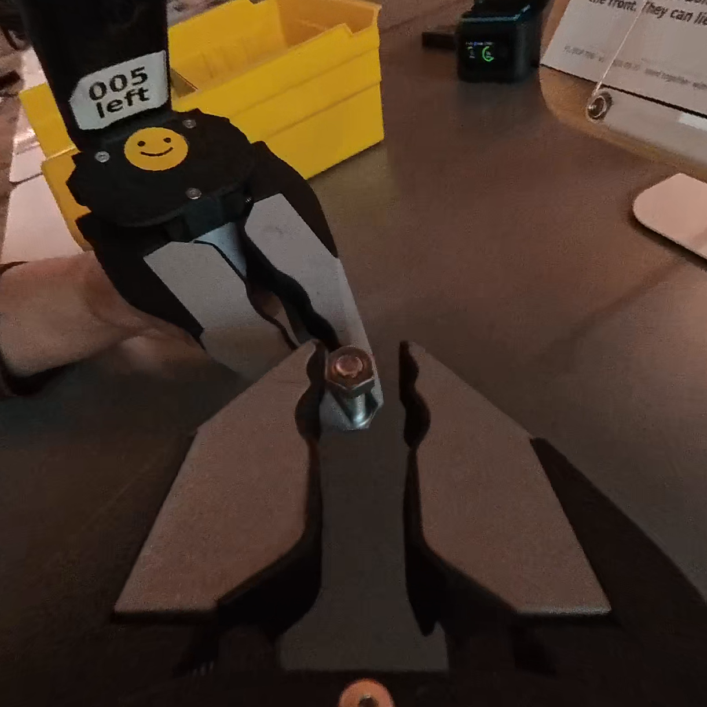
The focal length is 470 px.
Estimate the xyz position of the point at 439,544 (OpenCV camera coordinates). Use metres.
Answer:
(0.014, 0.030, 0.070)

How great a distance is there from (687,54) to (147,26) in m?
0.222

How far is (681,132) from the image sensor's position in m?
0.202

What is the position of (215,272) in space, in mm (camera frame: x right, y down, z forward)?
(-53, -30, 186)

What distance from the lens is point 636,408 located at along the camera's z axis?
222 millimetres

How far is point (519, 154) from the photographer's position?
39.7 centimetres

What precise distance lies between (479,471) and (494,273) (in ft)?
0.806

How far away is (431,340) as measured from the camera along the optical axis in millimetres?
282

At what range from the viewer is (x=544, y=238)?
0.320 metres

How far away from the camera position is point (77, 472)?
276 mm

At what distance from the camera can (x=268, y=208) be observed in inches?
8.02

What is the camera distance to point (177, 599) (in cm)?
6.3

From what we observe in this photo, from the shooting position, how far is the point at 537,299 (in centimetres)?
28.5

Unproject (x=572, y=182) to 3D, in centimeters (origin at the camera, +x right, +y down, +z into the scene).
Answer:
(16.4, -12.4, 35.4)
